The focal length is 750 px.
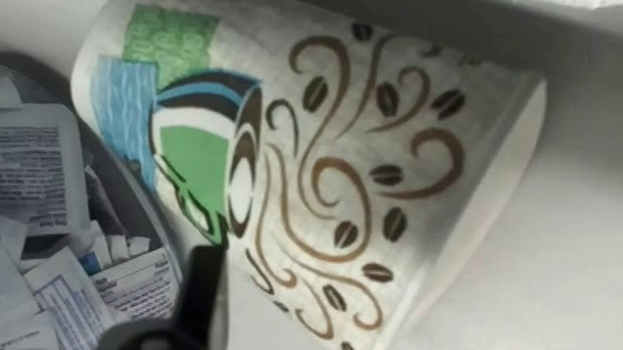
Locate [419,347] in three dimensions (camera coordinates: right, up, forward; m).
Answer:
(0.037, -0.060, 0.258)

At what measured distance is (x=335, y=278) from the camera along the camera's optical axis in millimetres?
192

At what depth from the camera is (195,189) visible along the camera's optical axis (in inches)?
8.22

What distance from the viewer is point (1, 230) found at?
10.04 inches

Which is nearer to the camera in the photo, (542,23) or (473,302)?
(542,23)

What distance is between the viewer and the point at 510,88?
0.170 metres

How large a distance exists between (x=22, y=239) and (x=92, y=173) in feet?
0.142

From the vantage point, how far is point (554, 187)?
20.9cm

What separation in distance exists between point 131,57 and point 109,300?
4.42 inches

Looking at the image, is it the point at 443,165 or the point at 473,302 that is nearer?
the point at 443,165

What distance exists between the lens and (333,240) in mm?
187

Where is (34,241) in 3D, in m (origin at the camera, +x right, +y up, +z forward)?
(-0.099, -0.024, 0.262)

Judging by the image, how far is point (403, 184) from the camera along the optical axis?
17.3cm

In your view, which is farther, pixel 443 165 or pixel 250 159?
pixel 250 159

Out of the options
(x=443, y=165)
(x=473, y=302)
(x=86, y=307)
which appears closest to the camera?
(x=443, y=165)

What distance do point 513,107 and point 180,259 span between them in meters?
0.185

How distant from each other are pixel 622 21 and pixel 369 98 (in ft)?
0.211

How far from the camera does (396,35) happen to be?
18.5cm

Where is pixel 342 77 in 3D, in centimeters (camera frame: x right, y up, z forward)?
(0.7, 2.3, 18.0)

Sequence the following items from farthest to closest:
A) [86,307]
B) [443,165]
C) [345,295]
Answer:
1. [86,307]
2. [345,295]
3. [443,165]

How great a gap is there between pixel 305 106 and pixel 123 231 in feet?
0.444

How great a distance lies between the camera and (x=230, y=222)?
0.205 m

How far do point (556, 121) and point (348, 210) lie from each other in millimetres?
63
